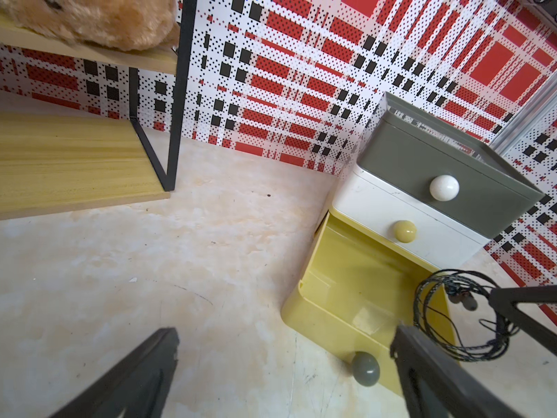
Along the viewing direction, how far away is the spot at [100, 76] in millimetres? 425
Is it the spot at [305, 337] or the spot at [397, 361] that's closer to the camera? spot at [397, 361]
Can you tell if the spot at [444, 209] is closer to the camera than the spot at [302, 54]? yes
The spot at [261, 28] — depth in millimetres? 418
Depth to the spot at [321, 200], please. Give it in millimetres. 500
